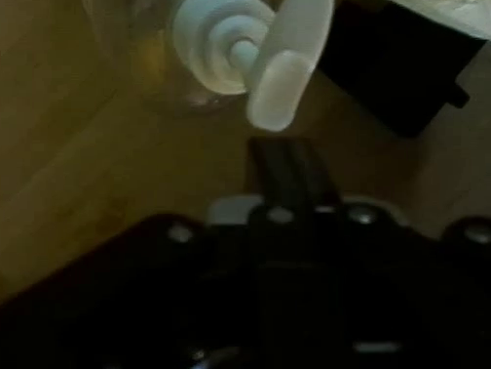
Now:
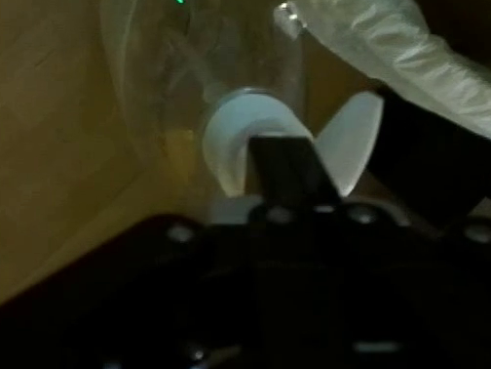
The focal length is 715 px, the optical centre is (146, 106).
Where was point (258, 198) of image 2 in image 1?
on the gripper
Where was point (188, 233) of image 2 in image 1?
on the gripper
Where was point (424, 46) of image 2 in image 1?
out of view
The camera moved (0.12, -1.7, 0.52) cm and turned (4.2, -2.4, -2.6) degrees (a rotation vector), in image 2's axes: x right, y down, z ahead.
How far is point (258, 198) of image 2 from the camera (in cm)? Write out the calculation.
Same point in image 1: it moves with the camera, so can't triangulate
Depth by eye ≈ 14.1 cm
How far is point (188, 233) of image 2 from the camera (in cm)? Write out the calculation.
Same point in image 1: it moves with the camera, so can't triangulate
Depth by eye ≈ 12.0 cm
